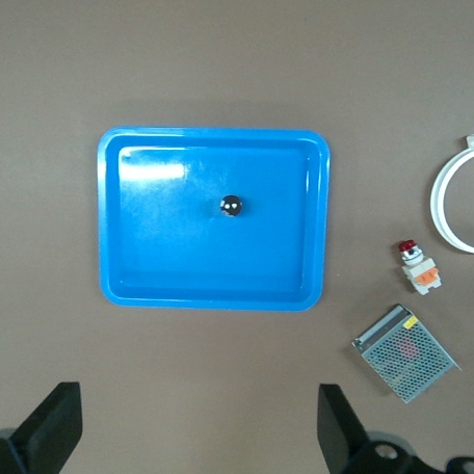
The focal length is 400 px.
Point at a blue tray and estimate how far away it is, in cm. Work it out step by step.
Pixel: (176, 248)
Edges: (98, 216), (325, 221)
Size in the image = sqrt((325 - 98)^2 + (221 - 216)^2) = 227 px
Real size ≈ 33.3 cm
Distance from the camera = focal length * real size / size in the image = 400 * 33.3 / 227 = 58.7 cm
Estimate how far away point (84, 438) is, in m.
0.676
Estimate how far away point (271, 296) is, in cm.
62.3
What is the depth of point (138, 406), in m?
0.666
